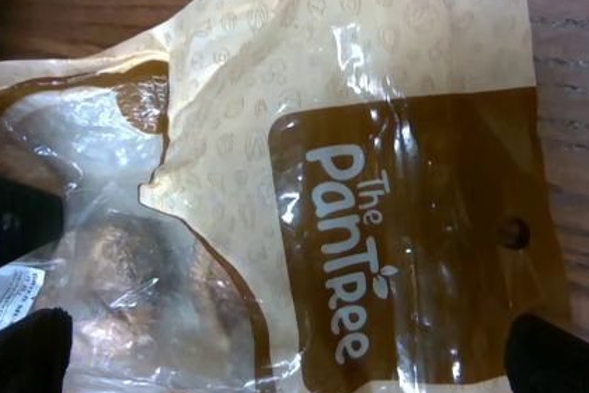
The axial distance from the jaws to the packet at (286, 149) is 0.04 m.
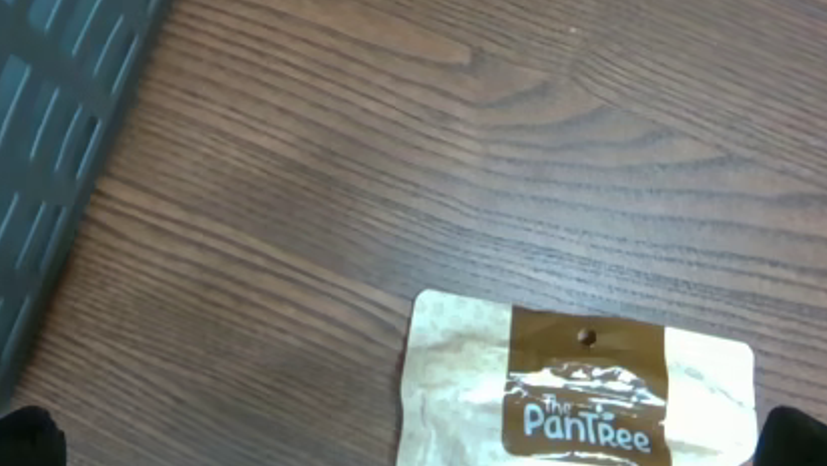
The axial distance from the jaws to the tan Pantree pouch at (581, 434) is 0.14 m.
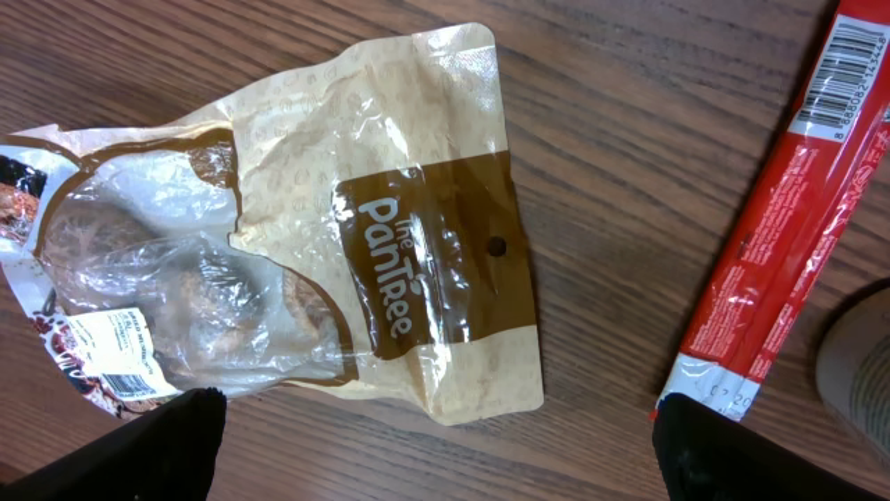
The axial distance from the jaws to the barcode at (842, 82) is 0.07 m.
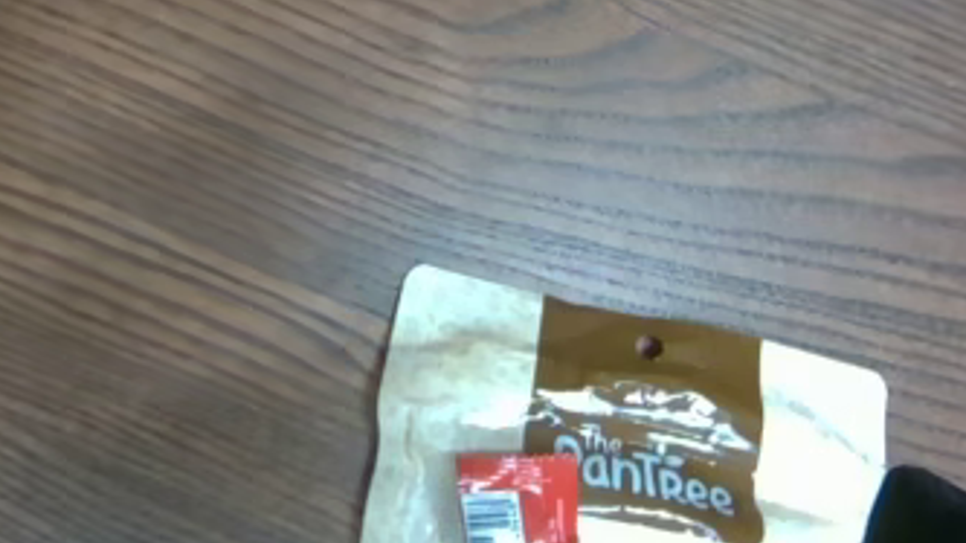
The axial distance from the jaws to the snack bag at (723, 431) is 0.15 m.
